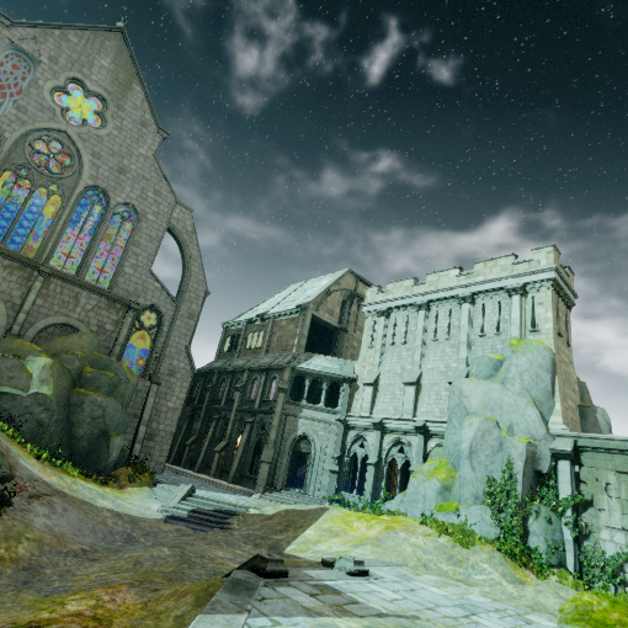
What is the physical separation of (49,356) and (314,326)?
30619 millimetres

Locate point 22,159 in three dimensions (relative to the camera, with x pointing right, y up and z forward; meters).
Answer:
(-18.52, 9.81, 24.76)

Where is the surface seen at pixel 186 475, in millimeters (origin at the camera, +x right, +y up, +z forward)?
(-9918, -12604, 30462)

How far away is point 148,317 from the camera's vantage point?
1226 inches

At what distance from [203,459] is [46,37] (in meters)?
32.7

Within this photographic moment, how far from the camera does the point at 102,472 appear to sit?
2083 centimetres

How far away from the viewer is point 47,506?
45.6 ft

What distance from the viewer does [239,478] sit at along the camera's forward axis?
28.7 metres

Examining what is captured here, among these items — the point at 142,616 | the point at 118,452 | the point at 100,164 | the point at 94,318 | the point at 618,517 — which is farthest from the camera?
the point at 100,164

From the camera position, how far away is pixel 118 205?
2837cm

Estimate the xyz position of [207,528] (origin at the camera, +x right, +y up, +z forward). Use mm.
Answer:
(-4700, -9477, 17280)

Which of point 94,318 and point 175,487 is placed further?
point 94,318

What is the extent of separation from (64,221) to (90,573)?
73.9 ft

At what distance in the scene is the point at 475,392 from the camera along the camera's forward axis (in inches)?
835

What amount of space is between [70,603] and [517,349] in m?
21.5

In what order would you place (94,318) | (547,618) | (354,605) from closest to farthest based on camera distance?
(354,605), (547,618), (94,318)

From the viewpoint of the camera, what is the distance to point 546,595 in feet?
40.0

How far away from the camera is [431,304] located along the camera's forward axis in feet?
91.6

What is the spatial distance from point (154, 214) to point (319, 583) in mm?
28088

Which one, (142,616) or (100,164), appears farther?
(100,164)

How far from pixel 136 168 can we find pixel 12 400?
18.9 meters

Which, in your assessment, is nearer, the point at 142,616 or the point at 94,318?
the point at 142,616

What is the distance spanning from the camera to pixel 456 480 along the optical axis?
2033 centimetres
